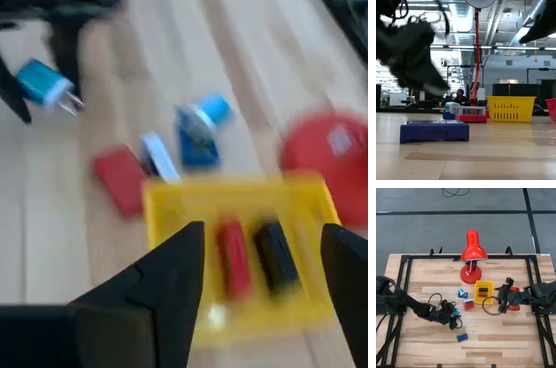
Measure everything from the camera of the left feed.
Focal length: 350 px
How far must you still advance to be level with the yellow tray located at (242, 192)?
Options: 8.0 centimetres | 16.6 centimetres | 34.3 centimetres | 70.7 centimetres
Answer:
16.6 centimetres
